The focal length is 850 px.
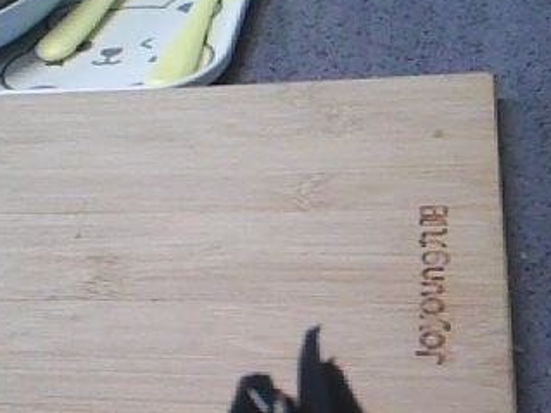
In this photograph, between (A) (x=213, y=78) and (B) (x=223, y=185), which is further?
(A) (x=213, y=78)

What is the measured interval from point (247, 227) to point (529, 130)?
13.1cm

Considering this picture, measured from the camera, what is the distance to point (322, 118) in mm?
357

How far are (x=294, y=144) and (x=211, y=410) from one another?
12.7 cm

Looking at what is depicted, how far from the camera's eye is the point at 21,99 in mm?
404

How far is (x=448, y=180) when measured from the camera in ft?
1.040

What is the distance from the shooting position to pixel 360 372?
0.852ft

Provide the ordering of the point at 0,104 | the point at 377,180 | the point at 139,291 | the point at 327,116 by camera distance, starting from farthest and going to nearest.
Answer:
the point at 0,104 > the point at 327,116 > the point at 377,180 > the point at 139,291

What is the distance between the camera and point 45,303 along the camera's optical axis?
30.2 centimetres

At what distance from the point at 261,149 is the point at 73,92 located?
108 mm

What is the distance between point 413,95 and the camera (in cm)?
35.9

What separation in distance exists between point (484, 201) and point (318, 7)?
194mm

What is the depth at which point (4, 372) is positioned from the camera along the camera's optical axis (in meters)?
0.281

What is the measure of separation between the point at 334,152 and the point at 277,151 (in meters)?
0.024

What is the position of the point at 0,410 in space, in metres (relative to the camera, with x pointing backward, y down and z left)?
(-0.270, 0.064, 0.087)

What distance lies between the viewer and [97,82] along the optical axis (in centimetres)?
43.2

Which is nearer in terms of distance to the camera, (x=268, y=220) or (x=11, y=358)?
(x=11, y=358)

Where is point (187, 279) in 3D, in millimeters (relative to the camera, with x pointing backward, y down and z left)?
(-300, 26, 31)

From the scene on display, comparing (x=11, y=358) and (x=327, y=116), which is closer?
(x=11, y=358)

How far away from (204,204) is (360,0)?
0.612ft

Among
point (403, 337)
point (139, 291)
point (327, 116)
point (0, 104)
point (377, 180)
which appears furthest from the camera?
point (0, 104)

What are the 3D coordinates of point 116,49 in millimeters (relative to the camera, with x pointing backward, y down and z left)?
(-453, -84, 85)

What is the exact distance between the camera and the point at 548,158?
34.3 centimetres
